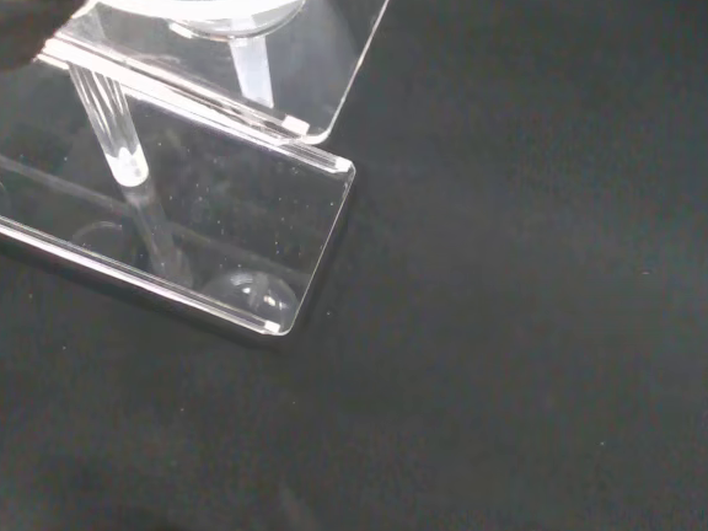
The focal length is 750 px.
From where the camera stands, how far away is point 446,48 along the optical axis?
406 mm

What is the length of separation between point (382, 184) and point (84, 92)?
0.15m

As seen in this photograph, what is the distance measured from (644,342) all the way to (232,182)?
21.3cm

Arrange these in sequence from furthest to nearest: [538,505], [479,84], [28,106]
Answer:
[479,84], [28,106], [538,505]

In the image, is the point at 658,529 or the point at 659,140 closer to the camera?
the point at 658,529

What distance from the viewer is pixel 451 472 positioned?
1.100 ft

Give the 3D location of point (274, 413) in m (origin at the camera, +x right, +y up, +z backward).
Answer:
(-0.035, -0.066, -0.335)

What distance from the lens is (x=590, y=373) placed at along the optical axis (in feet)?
1.17

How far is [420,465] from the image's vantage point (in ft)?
1.10

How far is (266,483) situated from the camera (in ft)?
1.07

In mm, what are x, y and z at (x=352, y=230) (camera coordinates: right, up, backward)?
(-1, 17, -367)

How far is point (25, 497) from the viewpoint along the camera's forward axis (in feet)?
1.03

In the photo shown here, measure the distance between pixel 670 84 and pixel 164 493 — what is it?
334mm

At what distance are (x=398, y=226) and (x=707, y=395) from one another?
0.17 m

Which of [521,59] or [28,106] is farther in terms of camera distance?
[521,59]

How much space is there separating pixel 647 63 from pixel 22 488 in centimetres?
37.6

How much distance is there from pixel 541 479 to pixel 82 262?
0.23m

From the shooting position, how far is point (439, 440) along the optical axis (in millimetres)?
339

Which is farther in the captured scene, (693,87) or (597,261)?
(693,87)

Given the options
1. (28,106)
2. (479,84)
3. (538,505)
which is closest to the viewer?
(538,505)

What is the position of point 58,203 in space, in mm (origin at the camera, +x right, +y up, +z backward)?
(-138, 29, -353)

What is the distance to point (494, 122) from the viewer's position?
39.5 centimetres

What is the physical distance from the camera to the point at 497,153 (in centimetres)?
38.9
